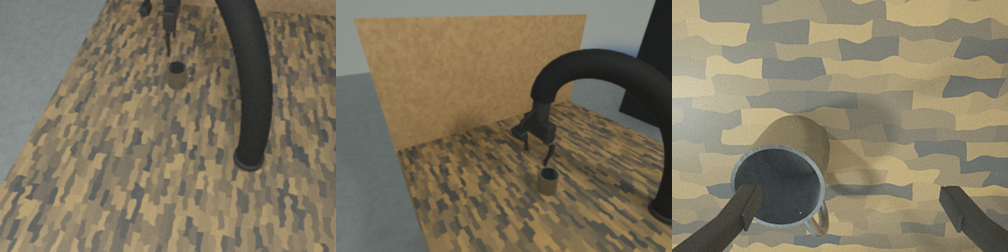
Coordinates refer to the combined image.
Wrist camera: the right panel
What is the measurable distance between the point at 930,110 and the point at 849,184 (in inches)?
4.45

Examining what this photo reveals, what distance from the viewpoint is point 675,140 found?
0.876ft

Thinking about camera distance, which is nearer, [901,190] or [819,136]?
[819,136]

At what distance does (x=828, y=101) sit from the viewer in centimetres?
25.2

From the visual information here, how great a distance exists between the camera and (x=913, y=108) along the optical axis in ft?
0.83

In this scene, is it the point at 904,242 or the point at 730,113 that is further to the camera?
the point at 904,242

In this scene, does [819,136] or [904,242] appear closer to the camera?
[819,136]

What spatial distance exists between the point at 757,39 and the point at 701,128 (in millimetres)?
106

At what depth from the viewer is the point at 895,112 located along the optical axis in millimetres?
254

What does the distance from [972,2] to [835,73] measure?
131 millimetres

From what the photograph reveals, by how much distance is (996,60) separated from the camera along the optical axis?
0.24 meters

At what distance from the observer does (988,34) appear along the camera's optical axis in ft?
0.76

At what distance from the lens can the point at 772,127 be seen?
0.23 metres

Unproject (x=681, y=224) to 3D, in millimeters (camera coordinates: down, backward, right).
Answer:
(112, -299, -180)

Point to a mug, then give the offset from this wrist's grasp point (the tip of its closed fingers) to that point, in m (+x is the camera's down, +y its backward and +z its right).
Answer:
(788, 174), offset (0.015, -0.134, -0.059)

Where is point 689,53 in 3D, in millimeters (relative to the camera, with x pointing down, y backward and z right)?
(-66, -240, -137)

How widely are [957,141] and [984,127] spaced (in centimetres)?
2.8

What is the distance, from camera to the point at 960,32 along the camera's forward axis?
23.1cm
